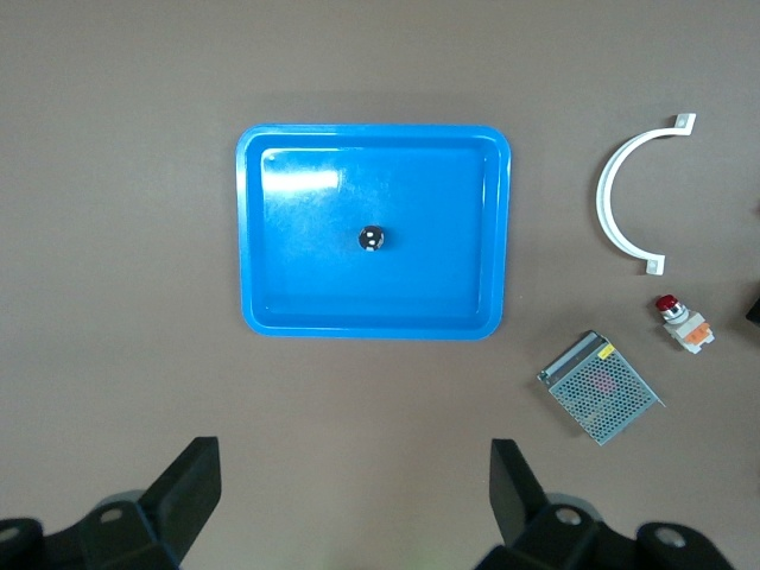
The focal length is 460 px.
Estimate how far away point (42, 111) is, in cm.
58.1
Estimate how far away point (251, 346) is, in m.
0.633
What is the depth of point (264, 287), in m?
0.612
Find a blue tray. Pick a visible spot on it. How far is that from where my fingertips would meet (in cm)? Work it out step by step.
Where the fingertips would meet: pixel (354, 464), depth ~ 16.4 cm
Blue tray: pixel (315, 183), depth ~ 59.0 cm
Ahead = object depth - fingertip depth = 59.0 - 16.4 = 42.6 cm
Right of the fingertips ~ -7.7 cm
Down from the fingertips ~ -19.9 cm
Straight-line distance = sqrt(ahead**2 + right**2 + down**2) = sqrt(42.6**2 + (-7.7)**2 + (-19.9)**2) = 47.6 cm
